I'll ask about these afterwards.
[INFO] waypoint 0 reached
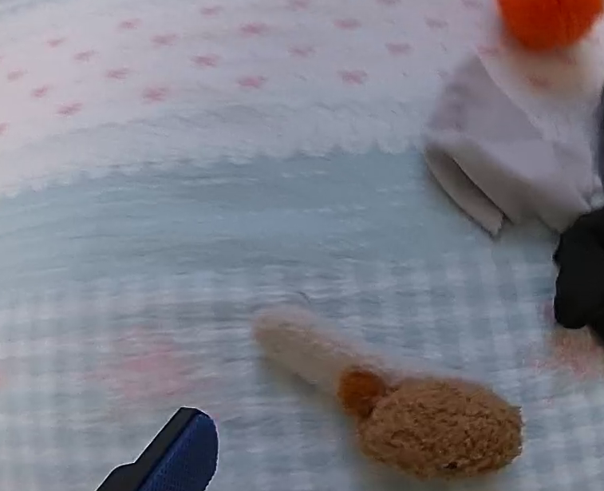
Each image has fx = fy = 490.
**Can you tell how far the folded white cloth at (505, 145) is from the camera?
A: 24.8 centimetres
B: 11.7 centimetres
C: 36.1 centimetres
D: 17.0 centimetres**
A

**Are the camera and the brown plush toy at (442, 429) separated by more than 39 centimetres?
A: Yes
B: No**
B

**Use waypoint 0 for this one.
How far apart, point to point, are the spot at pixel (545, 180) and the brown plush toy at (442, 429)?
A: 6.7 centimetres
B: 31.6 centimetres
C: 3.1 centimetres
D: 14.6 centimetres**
D

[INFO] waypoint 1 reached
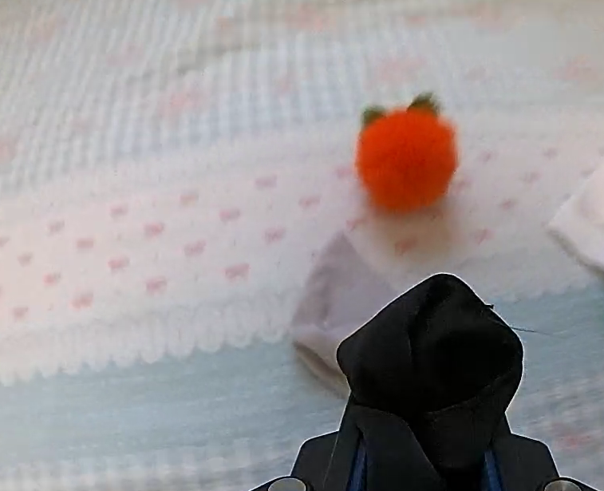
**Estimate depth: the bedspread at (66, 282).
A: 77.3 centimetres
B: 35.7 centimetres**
B

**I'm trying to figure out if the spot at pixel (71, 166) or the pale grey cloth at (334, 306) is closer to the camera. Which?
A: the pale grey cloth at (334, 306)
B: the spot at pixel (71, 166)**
A

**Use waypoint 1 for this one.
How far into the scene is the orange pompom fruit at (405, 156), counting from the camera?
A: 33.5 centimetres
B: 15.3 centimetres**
A

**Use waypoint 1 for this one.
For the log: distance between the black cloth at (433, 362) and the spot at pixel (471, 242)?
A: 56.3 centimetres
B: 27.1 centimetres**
B

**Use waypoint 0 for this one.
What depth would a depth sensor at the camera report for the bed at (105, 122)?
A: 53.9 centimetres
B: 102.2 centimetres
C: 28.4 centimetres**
C

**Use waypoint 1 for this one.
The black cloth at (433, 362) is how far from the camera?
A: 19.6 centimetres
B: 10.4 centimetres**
B

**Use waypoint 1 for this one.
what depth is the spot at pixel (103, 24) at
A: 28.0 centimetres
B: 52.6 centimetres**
B

